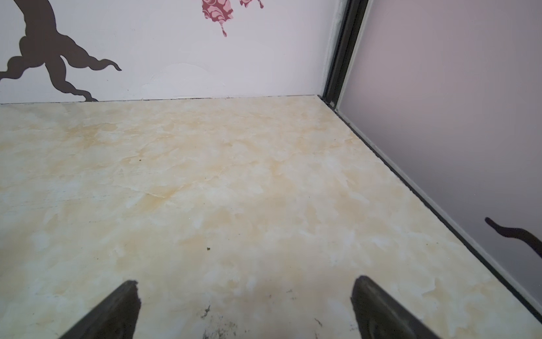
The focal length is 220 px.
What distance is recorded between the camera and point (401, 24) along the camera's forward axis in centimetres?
39.5

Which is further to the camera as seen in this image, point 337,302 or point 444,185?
point 444,185

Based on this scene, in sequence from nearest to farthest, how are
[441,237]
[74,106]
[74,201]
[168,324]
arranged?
[168,324]
[74,201]
[441,237]
[74,106]

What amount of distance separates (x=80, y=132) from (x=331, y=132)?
426 mm

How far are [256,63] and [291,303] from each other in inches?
18.25

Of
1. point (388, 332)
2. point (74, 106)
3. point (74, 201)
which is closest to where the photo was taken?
point (388, 332)

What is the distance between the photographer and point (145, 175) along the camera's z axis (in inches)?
10.75

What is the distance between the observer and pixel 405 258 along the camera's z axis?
0.781ft

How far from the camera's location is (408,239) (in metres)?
0.26

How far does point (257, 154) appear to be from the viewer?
335mm

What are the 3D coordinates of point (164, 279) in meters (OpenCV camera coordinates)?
(-0.095, 0.090, 0.187)

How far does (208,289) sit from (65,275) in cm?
12.7

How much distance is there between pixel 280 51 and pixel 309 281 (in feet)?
1.51

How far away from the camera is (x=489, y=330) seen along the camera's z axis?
20.0 centimetres

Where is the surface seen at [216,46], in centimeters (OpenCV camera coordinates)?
(-12.1, -25.1, 46.1)

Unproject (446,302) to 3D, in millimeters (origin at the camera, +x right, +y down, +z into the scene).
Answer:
(148, 107, 212)

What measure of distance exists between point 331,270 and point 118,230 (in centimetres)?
21.5

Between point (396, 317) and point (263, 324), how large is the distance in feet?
0.43

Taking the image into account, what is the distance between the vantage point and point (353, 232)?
0.25 metres

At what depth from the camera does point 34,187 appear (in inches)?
9.24

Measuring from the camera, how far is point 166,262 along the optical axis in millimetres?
197

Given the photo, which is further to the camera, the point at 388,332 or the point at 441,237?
the point at 441,237
